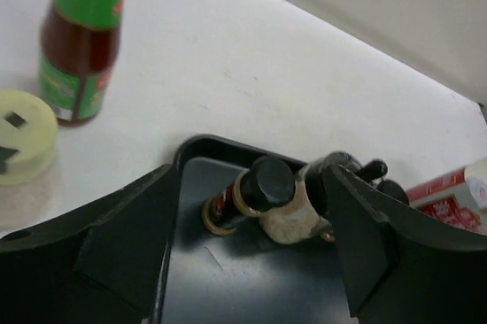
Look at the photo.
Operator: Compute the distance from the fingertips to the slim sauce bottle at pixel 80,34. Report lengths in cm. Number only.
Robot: 15.5
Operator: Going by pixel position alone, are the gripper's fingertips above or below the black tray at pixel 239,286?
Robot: above
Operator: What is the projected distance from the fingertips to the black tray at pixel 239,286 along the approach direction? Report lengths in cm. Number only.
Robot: 1.3
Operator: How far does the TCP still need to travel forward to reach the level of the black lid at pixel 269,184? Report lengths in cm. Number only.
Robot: 5.5
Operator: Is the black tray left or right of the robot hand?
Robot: left
